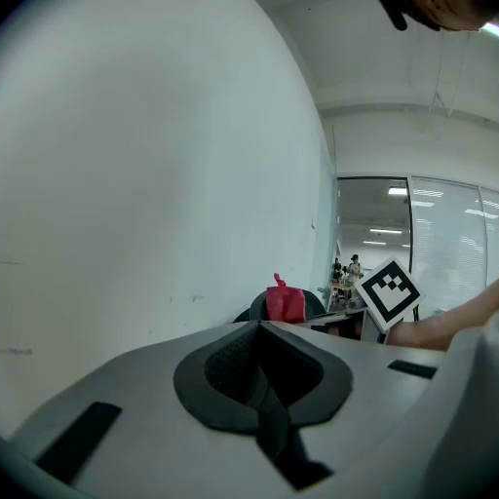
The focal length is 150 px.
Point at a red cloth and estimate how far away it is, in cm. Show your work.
Location: (286, 302)
Opposite edges: (266, 298), (304, 298)
Size in the image = 304 - 266 = 38 px
Physical size ≈ 5.8 cm
Depth = focal length * physical size / size in the image = 150 * 5.8 / 38 = 22.9 cm
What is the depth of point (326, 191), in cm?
122.8
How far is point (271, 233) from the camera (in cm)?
46.3
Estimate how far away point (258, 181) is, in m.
0.386
